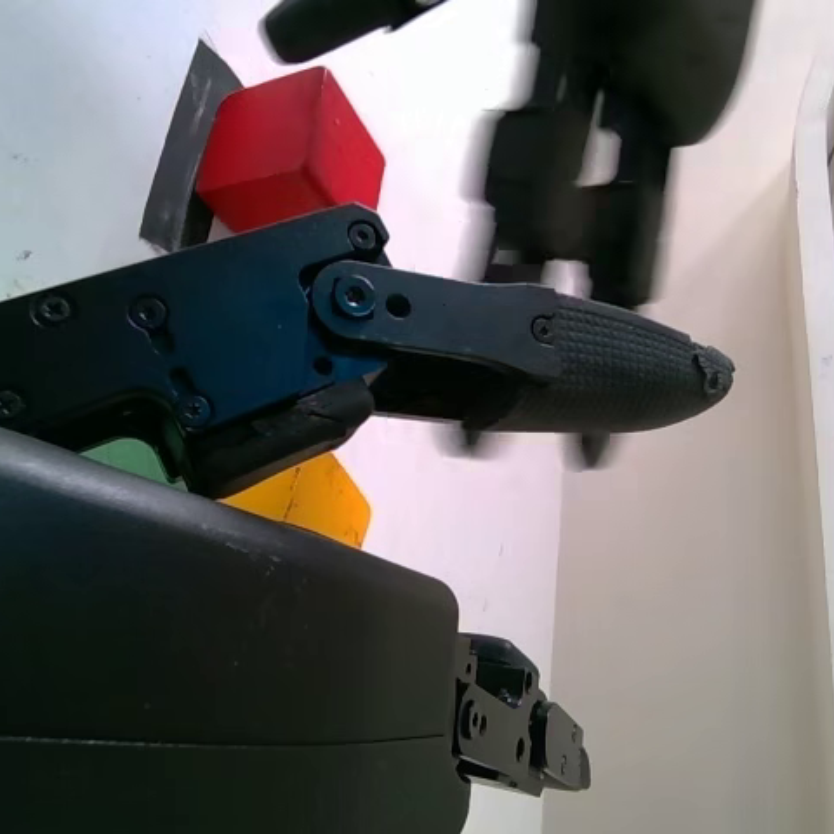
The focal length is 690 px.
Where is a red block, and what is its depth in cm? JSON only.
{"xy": [292, 152], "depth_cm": 21.9}
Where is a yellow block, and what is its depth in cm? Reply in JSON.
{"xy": [315, 496], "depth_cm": 20.6}
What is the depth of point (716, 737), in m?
0.656
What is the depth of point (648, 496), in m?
0.728
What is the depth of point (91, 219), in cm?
19.6
